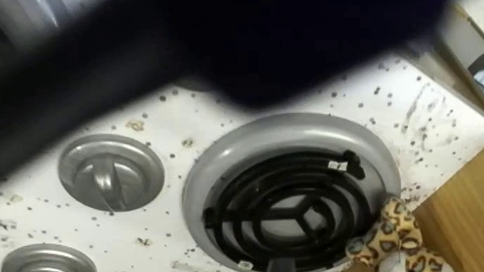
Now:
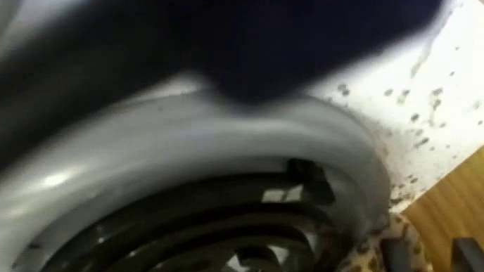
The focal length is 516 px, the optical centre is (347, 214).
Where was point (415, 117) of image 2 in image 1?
[412, 143]
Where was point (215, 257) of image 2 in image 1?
[302, 203]
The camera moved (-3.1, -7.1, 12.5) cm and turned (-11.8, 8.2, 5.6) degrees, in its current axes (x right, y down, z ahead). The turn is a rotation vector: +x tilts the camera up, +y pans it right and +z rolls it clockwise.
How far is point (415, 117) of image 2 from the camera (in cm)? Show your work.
Match in image 1: (412, 143)
Lens distortion: small
Corrected for the turn = (412, 143) rotated by (11.8, -8.2, -5.6) degrees = (326, 28)
Shift in x = 326 - 415 = -89 px
Pixels from centre = 326 - 347 = -21 px
Depth = (focal length * move right - pixels from centre * move ahead) / shift = (516 * (-3.1) - (-21) * 12.5) / (-89) = (-1599.6 - (-262.5)) / (-89) = -1337.1 / (-89) = 15.0 cm
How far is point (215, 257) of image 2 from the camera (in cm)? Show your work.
Match in image 1: (302, 203)
Lens distortion: small
Corrected for the turn = (302, 203) rotated by (11.8, -8.2, -5.6) degrees = (218, 102)
Shift in y = 102 - 257 = -155 px
Pixels from centre = 102 - 214 = -112 px
Depth = (focal length * move down - pixels from centre * move ahead) / shift = (516 * (-7.1) - (-112) * 12.5) / (-155) = (-3663.6 - (-1400)) / (-155) = -2263.6 / (-155) = 14.6 cm
